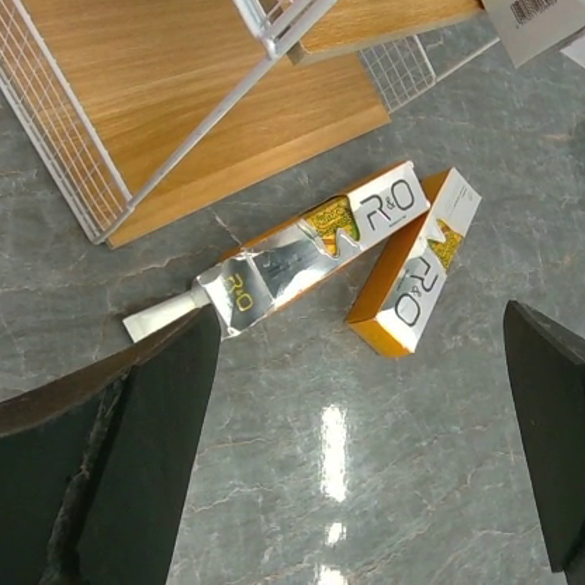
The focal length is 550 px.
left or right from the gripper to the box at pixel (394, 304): Right
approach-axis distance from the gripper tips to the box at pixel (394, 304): 168 millimeters
